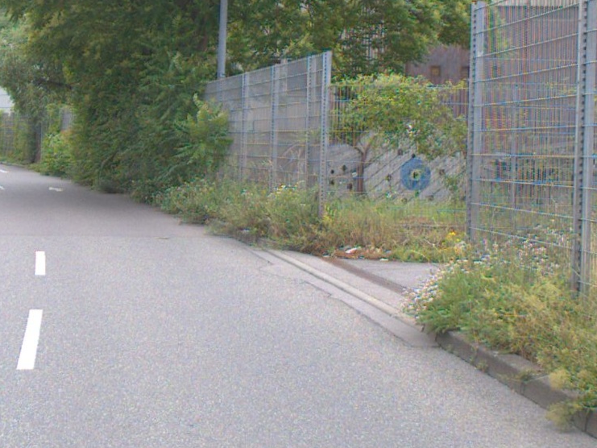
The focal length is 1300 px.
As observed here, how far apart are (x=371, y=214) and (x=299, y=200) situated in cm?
112

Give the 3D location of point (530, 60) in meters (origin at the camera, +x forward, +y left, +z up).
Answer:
(10.33, -1.80, 1.22)

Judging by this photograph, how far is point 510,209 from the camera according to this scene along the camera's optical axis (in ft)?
35.2

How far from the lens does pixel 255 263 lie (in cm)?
1690

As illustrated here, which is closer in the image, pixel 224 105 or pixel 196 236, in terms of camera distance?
pixel 196 236

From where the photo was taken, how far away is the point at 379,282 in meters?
14.9

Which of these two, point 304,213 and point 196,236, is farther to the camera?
point 196,236

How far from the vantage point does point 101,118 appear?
39.0 meters

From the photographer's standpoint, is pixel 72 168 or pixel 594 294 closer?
pixel 594 294

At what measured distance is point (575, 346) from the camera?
833 centimetres

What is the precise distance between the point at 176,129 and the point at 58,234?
6.86 m

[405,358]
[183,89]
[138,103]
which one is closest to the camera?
[405,358]

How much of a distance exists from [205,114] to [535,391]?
1717 cm

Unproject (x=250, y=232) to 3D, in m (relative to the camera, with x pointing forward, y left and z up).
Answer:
(18.96, 0.71, -0.12)

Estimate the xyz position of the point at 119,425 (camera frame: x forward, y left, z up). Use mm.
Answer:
(7277, 1000, -1070)

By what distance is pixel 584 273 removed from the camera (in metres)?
9.02

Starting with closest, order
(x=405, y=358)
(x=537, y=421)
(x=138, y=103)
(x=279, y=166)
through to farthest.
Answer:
(x=537, y=421) < (x=405, y=358) < (x=279, y=166) < (x=138, y=103)

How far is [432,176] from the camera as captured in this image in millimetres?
21557

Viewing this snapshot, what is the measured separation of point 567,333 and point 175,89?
20343mm

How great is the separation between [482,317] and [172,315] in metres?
3.29

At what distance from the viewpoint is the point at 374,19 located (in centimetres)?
3195

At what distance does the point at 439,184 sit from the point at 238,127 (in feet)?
15.4

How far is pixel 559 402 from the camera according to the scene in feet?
26.0
